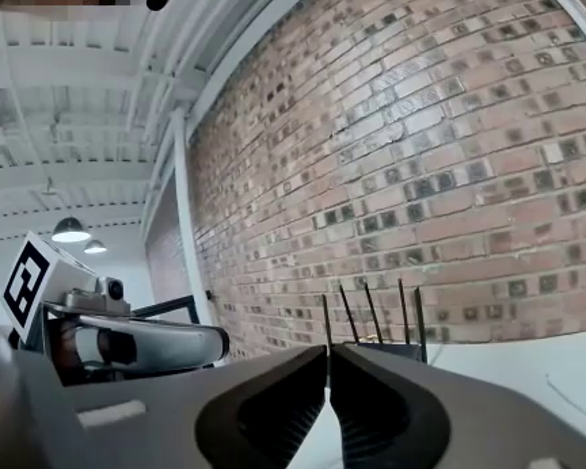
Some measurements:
Question: From the camera's point of view, how much farther is point (183,107) than point (471,278)? In cm, please. Round it.
Answer: 118

Question: From the camera's point of view, how much farther is point (223,155) than point (360,147)? In cm, please. Round it.
Answer: 66

Question: From the camera's point of view, how much farther is point (221,259) than point (433,94)? In cm, please. Round it.
Answer: 97

Question: How far does point (270,60) lie from the point of view of this shot? In cm, please. Round it.
Answer: 88

